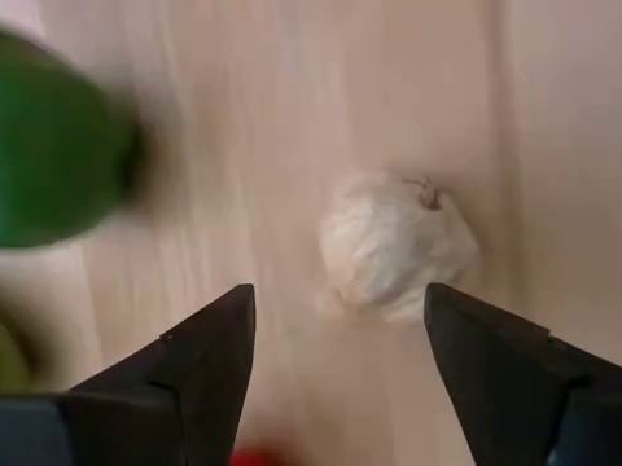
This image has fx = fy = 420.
Operator: If you walked around to the far side and faced the camera, would the dark green pepper located at column 8, row 135 be on your left or right relative to the small white garlic bulb located at column 399, row 246?
1) right 2) left
Robot: 1)
Operator: If someone pokes the right side of the small white garlic bulb located at column 399, row 246 from the camera's perspective, does it slide closer or farther with respect to the dark green pepper located at column 8, row 135?
1) farther 2) closer
Robot: 2)
